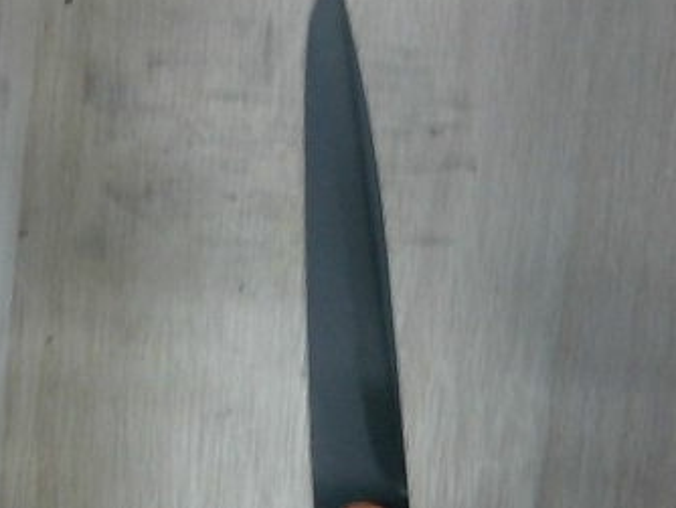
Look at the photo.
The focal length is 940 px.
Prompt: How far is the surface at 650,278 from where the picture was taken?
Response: 280 mm

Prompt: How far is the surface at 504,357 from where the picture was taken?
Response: 273 mm

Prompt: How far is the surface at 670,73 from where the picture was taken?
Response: 284 mm

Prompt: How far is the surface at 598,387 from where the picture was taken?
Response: 276 mm

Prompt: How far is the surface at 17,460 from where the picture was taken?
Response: 257 mm

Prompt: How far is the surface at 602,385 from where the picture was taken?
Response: 276 mm

